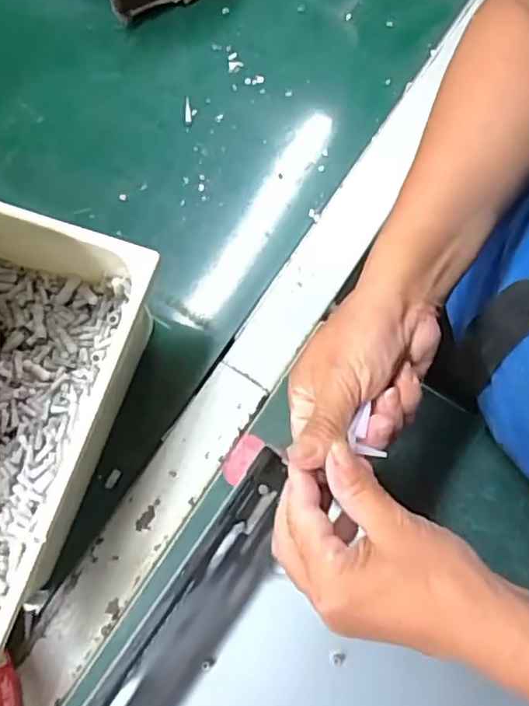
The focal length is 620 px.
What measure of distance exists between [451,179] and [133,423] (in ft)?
1.07

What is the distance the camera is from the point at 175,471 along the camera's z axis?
495mm

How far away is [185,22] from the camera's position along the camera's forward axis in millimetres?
571

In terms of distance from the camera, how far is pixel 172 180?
55.2cm

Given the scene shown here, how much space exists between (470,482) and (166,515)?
0.24 m

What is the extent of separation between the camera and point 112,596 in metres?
0.48

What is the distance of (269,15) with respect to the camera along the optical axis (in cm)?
57.0

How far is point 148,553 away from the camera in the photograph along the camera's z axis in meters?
0.48

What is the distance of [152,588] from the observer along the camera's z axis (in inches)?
18.85

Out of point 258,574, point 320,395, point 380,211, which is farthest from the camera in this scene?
point 380,211

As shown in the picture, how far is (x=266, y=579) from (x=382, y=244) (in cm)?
27.5

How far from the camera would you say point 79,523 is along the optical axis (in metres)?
0.51

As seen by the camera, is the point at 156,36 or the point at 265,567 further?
the point at 156,36

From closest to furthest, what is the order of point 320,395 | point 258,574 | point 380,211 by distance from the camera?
point 320,395 → point 258,574 → point 380,211

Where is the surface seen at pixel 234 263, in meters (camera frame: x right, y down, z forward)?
(-0.026, -0.082, 0.548)

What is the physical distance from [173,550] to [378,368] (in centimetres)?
25.3

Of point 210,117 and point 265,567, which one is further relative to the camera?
point 210,117

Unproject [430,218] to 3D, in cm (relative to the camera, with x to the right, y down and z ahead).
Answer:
(8.8, -7.2, 32.1)

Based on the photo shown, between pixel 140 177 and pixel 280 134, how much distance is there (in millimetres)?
133

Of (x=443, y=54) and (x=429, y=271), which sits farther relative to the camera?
(x=443, y=54)

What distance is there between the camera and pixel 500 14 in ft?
1.05

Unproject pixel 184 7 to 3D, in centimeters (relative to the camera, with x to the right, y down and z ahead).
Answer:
(-7.6, -33.0, 57.2)

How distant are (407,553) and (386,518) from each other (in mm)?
20
